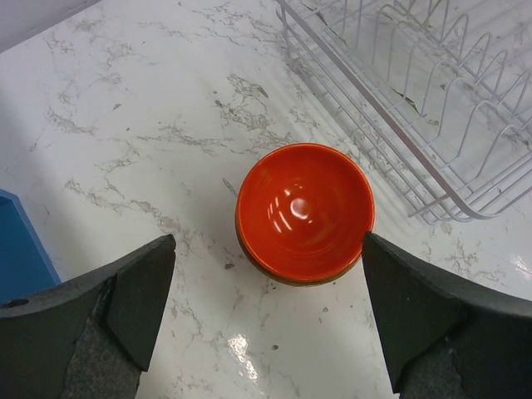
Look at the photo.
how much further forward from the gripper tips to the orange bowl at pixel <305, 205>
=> 9.9 cm or so.
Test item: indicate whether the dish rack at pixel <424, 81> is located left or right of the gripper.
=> The dish rack? right.
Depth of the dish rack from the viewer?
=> 41.8 cm from the camera.
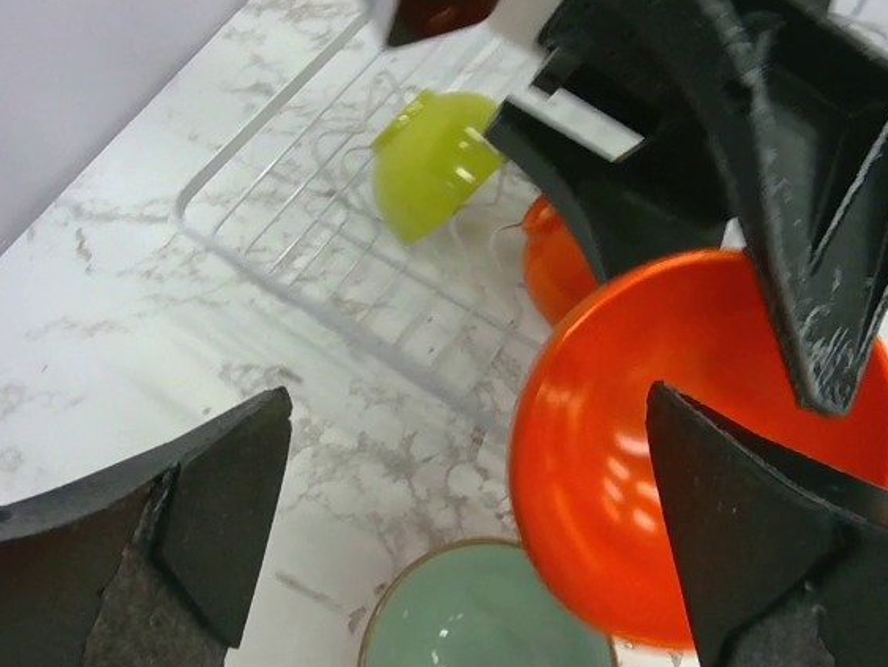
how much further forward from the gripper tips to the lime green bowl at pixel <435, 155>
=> 22.9 cm or so.
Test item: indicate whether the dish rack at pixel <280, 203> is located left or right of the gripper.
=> The dish rack? left.
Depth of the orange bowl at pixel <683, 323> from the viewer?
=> 18.3 cm from the camera.
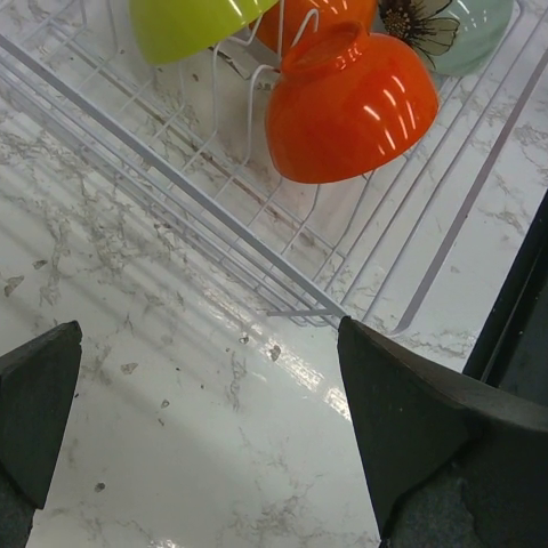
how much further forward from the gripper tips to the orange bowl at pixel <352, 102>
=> 15.1 cm or so.
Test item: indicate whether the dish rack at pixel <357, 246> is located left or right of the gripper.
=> The dish rack? right.
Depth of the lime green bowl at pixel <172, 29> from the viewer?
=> 25.6 cm from the camera.
